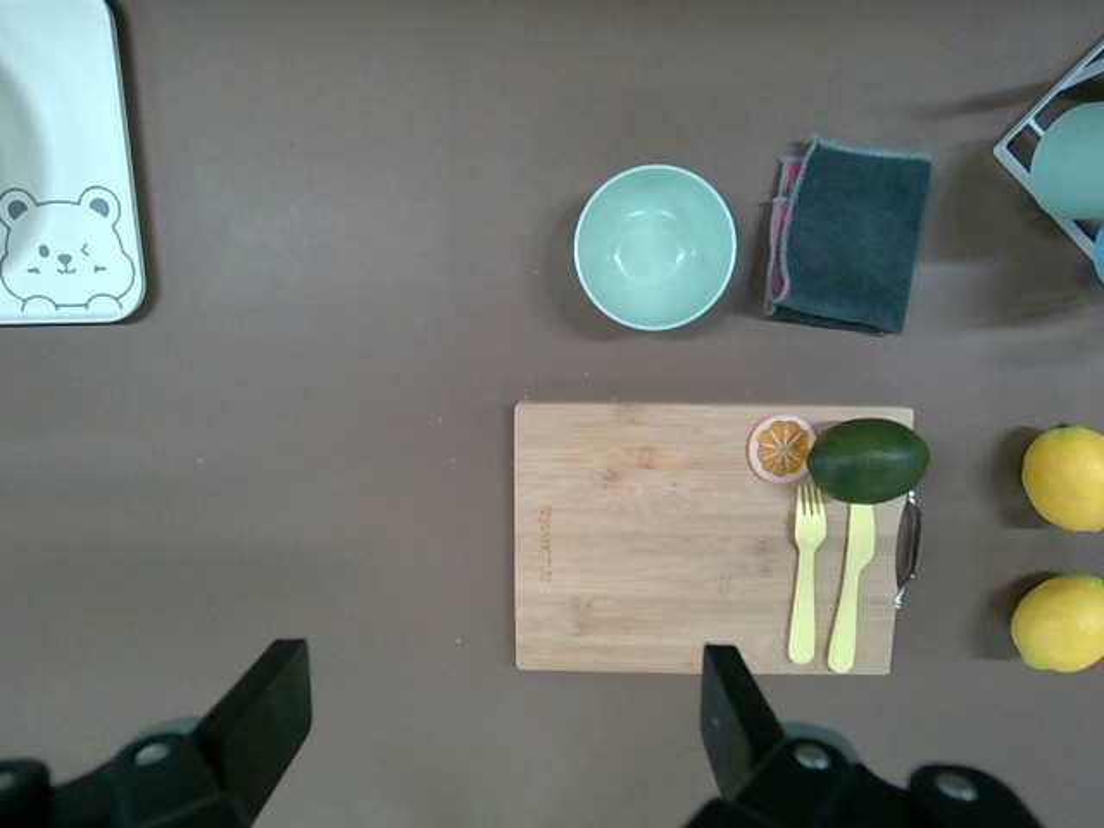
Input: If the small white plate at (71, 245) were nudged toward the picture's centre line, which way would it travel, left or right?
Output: right
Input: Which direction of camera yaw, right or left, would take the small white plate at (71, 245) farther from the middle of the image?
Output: right
